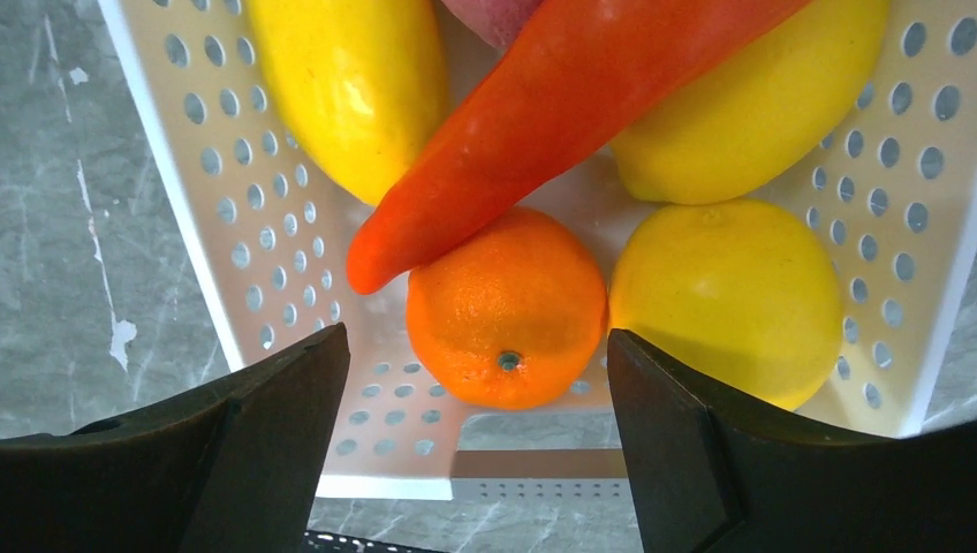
sideways offset the red pepper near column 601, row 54 vs gripper
[A] right by 3.0 centimetres [B] left by 3.0 centimetres
Answer: [A] right by 3.0 centimetres
How much space is there between your fingertips and the white slotted basket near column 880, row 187?
[A] 13.8 centimetres [B] 25.2 centimetres
Answer: [A] 13.8 centimetres
How big is the gap between the gripper tips and the orange near column 507, row 300?
Answer: 1.5 centimetres
